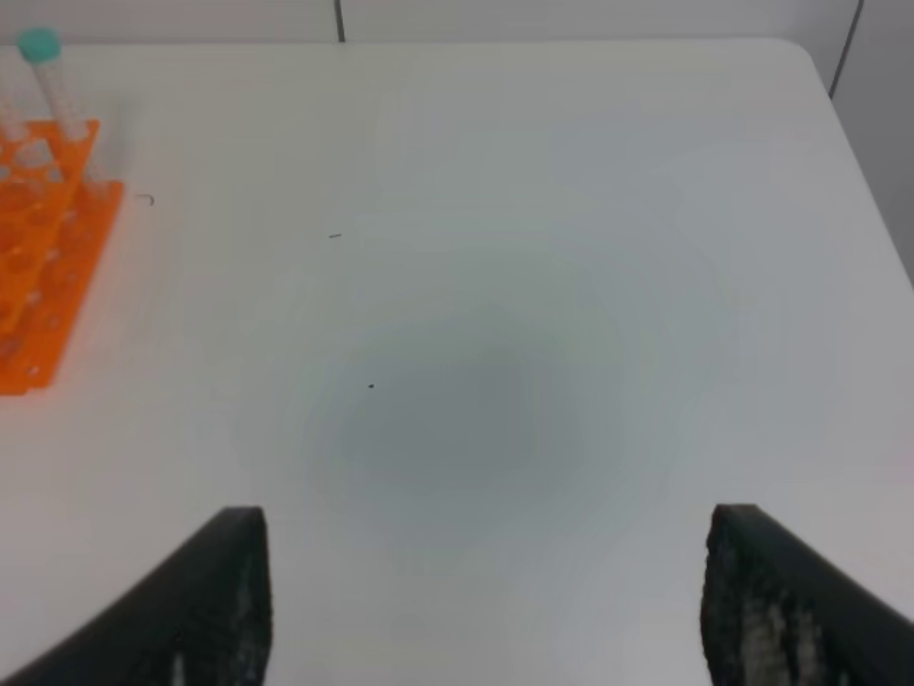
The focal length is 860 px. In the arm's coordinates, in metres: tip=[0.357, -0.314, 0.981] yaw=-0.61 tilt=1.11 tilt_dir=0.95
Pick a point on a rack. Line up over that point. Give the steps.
Rack: pixel (43, 257)
Where the gripper would land: below the image
Error right in the image ≈ -0.212 m
Error up in the image ≈ 0.273 m
Image right, in the arm's axes = (cos(yaw), sin(yaw)) = (cos(-0.61), sin(-0.61)) = (0.820, -0.573)
Image up, in the arm's axes = (-sin(yaw), cos(yaw)) = (0.573, 0.820)
Move = error right × image right + error up × image up = -0.212 × (0.820, -0.573) + 0.273 × (0.573, 0.820) = (-0.017, 0.345) m
Target = tip + move = (0.357, -0.314) + (-0.017, 0.345) = (0.340, 0.031) m
Distance to move = √((-0.017)² + 0.345²) = 0.345 m
Lined up already (within 0.02 m)? 0.345 ≥ 0.02, so no
